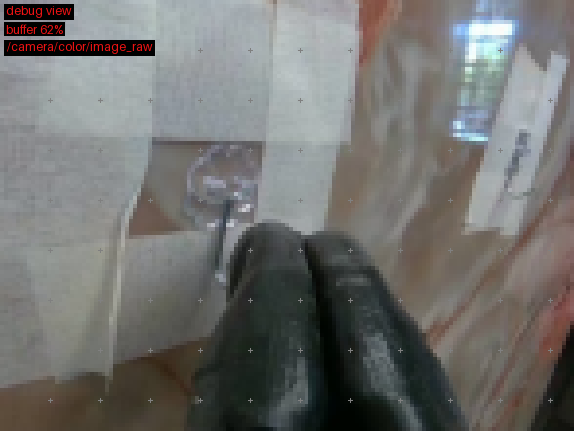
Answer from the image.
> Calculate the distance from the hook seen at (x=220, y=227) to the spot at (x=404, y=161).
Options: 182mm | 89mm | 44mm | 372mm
89mm
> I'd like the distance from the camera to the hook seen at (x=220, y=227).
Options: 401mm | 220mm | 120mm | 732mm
120mm
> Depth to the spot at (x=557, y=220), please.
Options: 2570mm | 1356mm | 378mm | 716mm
378mm
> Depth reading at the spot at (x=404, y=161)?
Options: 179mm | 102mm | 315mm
179mm
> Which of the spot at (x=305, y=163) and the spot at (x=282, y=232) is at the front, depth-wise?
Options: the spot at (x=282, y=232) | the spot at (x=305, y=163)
the spot at (x=282, y=232)
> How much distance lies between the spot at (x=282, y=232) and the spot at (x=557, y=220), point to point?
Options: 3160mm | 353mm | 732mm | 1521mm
353mm
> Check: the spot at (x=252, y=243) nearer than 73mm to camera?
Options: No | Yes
No
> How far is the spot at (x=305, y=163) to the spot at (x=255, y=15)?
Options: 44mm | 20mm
44mm
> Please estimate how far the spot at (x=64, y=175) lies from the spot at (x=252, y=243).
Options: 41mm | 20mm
41mm
